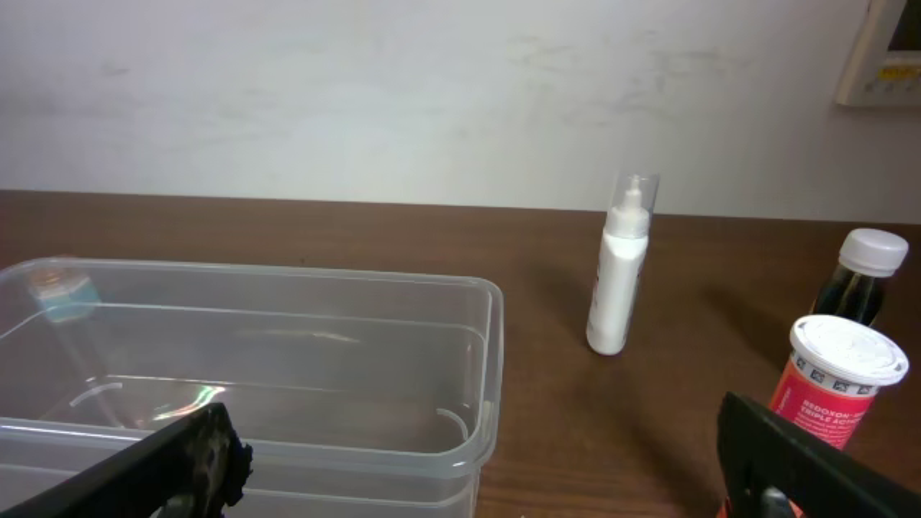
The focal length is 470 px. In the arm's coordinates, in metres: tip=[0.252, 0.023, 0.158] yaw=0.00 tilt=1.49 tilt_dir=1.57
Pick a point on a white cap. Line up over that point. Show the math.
White cap: pixel (874, 249)
Where the gripper would land: below the image
Gap right in the image ≈ 0.257 m
Gap up in the image ≈ 0.187 m
Image right, in the arm's axes = (cos(yaw), sin(yaw)) = (cos(0.00), sin(0.00)) = (1.000, 0.000)
Image up, in the arm's axes = (-sin(yaw), cos(yaw)) = (0.000, 1.000)
Move = gap right * image right + gap up * image up = 0.257 * (1.000, 0.000) + 0.187 * (0.000, 1.000) = (0.257, 0.187) m
Target = tip + move = (0.252, 0.023) + (0.257, 0.187) = (0.509, 0.210) m
Length of the move = sqrt(0.257^2 + 0.187^2) = 0.318 m
Lined up already (within 0.02 m)? 0.318 >= 0.02, so no
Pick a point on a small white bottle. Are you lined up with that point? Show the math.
Small white bottle: pixel (625, 239)
Where the gripper would land: below the image
Gap right in the image ≈ 0.115 m
Gap up in the image ≈ 0.220 m
Image right, in the arm's axes = (cos(yaw), sin(yaw)) = (cos(0.00), sin(0.00)) = (1.000, 0.000)
Image up, in the arm's axes = (-sin(yaw), cos(yaw)) = (0.000, 1.000)
Move = gap right * image right + gap up * image up = 0.115 * (1.000, 0.000) + 0.220 * (0.000, 1.000) = (0.115, 0.220) m
Target = tip + move = (0.252, 0.023) + (0.115, 0.220) = (0.367, 0.243) m
Length of the move = sqrt(0.115^2 + 0.220^2) = 0.248 m
Lined up (within 0.02 m)? 0.248 >= 0.02, so no
